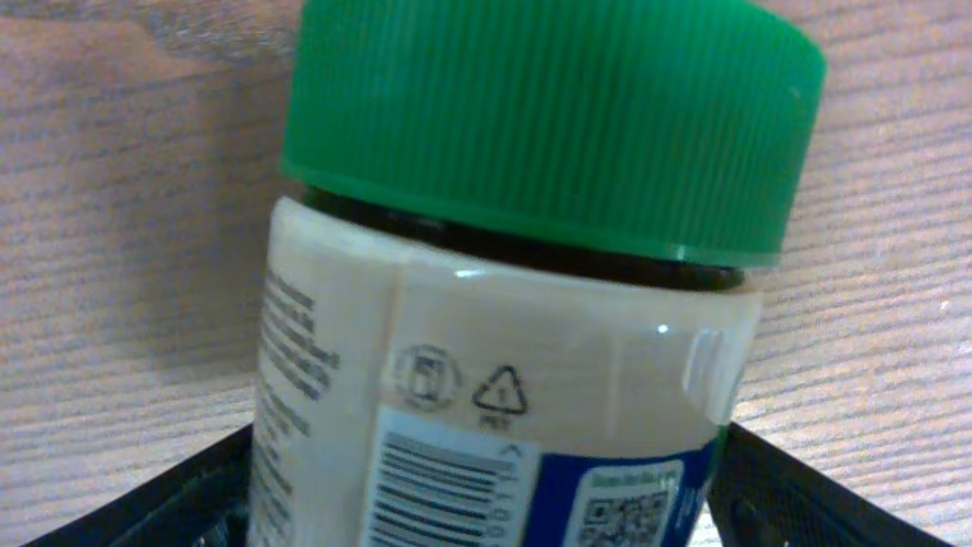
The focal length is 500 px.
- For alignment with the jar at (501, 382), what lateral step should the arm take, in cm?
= right by 0.2
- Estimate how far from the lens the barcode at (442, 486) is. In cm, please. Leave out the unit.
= 5.6
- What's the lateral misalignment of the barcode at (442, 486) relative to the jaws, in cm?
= left by 0.4
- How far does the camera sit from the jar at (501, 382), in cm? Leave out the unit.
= 5.4
